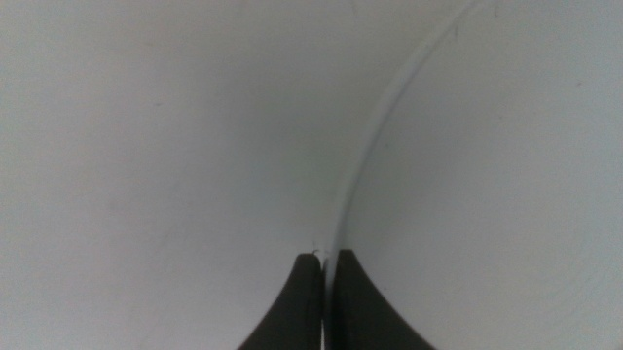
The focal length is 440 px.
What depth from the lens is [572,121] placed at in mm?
147

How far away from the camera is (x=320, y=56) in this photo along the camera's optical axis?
5.99 inches

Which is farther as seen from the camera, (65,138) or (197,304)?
(197,304)

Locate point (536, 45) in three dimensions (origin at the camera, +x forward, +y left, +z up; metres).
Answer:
(0.140, -0.071, 0.041)

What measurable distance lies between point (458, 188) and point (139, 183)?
10.5 cm

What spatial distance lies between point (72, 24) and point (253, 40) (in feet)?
0.177

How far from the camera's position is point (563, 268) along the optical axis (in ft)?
0.518

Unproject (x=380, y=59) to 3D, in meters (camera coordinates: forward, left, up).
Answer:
(0.156, -0.024, 0.041)

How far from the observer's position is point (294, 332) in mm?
79

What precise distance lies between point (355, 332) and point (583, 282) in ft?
0.402

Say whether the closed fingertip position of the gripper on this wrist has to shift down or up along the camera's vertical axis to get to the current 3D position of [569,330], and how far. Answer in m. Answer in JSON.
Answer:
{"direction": "down", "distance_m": 0.027}

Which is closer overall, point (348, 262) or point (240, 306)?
point (348, 262)

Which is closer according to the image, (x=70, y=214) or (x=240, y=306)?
(x=70, y=214)

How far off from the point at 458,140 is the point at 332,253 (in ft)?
0.184

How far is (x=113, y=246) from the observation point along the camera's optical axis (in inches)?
5.78

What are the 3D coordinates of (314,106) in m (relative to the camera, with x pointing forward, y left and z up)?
(0.155, -0.001, 0.024)

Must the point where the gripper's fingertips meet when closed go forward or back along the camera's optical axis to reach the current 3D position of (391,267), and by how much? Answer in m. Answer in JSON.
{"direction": "forward", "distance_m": 0.029}

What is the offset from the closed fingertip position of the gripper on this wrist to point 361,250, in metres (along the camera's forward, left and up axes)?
(0.027, -0.013, 0.006)

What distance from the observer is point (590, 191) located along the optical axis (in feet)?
0.501

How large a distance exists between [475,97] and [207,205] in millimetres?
96

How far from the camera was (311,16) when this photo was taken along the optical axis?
149 millimetres

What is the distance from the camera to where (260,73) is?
0.148 m

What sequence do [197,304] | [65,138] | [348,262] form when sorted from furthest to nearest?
[197,304] → [65,138] → [348,262]

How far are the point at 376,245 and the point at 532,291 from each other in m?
0.061

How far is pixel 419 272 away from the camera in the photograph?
0.150 meters

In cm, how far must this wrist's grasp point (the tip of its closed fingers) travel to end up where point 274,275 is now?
4.7

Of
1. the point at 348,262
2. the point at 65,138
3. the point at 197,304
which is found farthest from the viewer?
the point at 197,304
